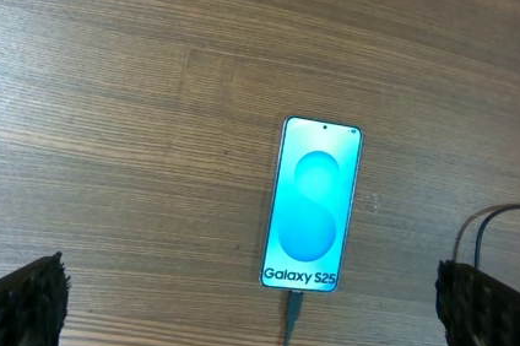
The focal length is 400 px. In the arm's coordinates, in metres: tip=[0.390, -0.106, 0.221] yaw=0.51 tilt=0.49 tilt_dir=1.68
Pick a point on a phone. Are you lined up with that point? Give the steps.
Phone: at (320, 144)
Where the gripper would land: (200, 178)
Gap right in the image ~ 0.100 m
Gap up in the image ~ 0.029 m
Image right, in the arm's axes = (cos(yaw), sin(yaw)) = (cos(0.51), sin(0.51)) = (0.873, 0.488)
Image up, in the arm's axes = (-sin(yaw), cos(yaw)) = (-0.488, 0.873)
Move = gap right * image right + gap up * image up = 0.100 * (0.873, 0.488) + 0.029 * (-0.488, 0.873) = (0.073, 0.074) m
Goal = tip + move = (0.390, -0.106) + (0.073, 0.074) = (0.463, -0.032) m
Distance to move = sqrt(0.073**2 + 0.074**2) = 0.104 m
Lined up (within 0.02 m)? 0.104 >= 0.02, so no
